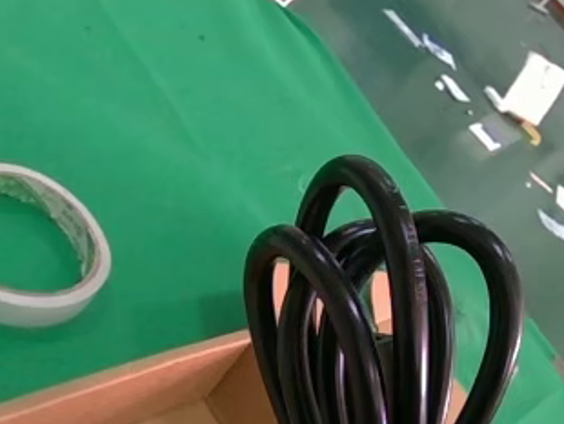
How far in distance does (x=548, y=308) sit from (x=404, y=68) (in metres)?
1.436

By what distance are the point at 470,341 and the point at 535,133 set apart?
3934 millimetres

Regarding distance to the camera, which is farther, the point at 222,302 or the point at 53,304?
the point at 222,302

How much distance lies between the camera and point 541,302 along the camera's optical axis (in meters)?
2.711

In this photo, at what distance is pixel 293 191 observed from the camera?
1.851ft

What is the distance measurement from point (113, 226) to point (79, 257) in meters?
0.039

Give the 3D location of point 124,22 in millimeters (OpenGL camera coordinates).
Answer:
(-122, 146, -584)

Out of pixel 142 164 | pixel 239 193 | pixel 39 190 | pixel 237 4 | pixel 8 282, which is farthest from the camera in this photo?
pixel 237 4

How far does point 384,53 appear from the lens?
11.568ft

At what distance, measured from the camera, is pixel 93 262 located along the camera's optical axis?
0.368 metres

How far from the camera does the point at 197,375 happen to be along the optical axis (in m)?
0.330

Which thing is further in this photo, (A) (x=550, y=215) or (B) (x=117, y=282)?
(A) (x=550, y=215)

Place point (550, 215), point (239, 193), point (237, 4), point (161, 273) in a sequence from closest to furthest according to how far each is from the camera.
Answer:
point (161, 273) < point (239, 193) < point (237, 4) < point (550, 215)

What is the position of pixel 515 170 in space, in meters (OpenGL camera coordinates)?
(1.181, 0.210, -3.581)

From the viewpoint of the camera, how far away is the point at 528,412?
0.550 meters

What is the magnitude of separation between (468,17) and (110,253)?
5158mm

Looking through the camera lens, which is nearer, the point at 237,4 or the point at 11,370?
the point at 11,370

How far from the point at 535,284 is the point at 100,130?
2.610 m

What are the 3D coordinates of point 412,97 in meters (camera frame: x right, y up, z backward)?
(0.606, 0.526, -3.355)

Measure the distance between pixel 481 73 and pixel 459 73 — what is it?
0.369 m

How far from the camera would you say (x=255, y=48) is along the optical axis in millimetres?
706

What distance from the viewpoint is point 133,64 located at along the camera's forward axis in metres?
0.548

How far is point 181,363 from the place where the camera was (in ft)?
1.001
